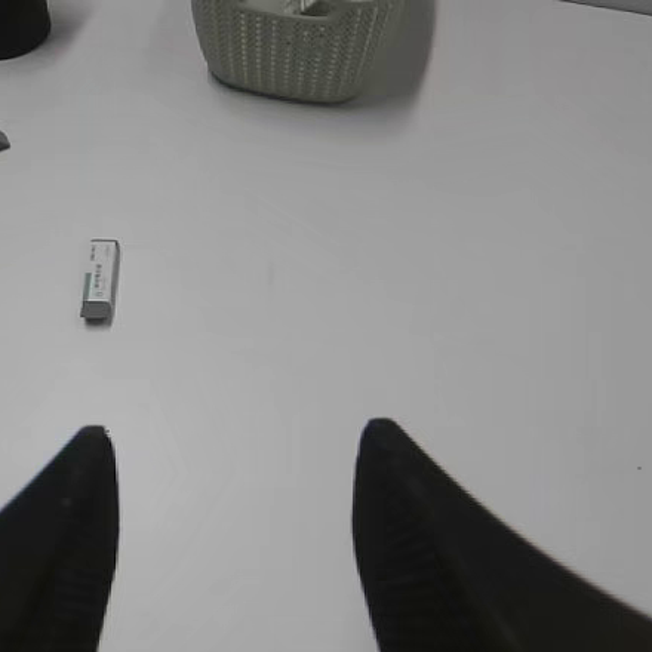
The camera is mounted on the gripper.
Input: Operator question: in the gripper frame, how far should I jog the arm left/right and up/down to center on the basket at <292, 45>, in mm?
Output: 42 mm to the right, then 44 mm up.
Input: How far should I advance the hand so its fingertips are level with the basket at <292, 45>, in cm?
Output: 40.8 cm.
